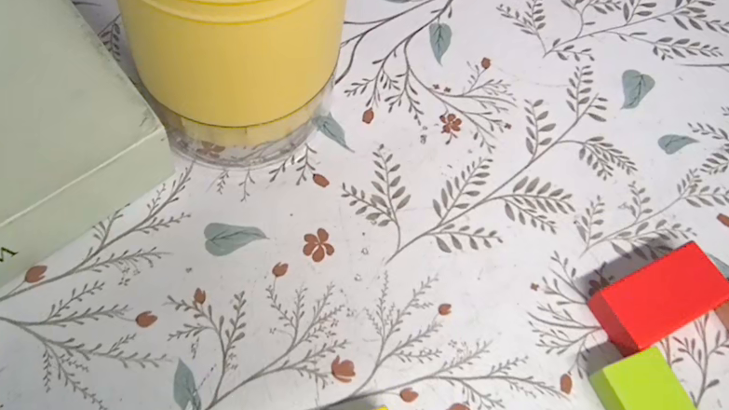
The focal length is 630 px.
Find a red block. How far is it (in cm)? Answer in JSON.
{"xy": [677, 289], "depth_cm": 29.8}
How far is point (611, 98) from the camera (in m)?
0.37
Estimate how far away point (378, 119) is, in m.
0.36
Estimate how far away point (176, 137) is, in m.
0.33
